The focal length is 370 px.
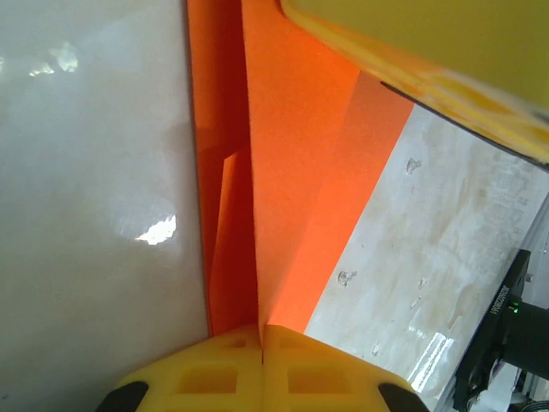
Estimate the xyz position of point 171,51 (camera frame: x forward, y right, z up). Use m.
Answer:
(0.060, -0.017, 0.025)

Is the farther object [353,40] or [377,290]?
[377,290]

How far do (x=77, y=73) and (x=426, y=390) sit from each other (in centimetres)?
27.5

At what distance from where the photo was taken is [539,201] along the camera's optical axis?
18.21 inches

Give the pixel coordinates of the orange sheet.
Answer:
(285, 166)

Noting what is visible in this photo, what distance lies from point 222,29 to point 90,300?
0.167 ft

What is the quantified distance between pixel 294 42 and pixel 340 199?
2.07 inches

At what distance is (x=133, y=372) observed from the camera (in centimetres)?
6.5

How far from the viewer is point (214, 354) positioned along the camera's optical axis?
74mm

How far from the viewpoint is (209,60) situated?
0.211 ft

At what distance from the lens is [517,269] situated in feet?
1.312

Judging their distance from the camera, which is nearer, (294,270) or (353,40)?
(353,40)

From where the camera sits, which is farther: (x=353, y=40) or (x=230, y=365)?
(x=230, y=365)

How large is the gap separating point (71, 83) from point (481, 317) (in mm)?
379

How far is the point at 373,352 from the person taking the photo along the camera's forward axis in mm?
160

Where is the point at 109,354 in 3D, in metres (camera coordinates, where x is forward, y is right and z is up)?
(0.064, -0.029, -0.026)

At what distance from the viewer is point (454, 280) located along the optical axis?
0.234m

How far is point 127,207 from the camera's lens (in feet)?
0.199
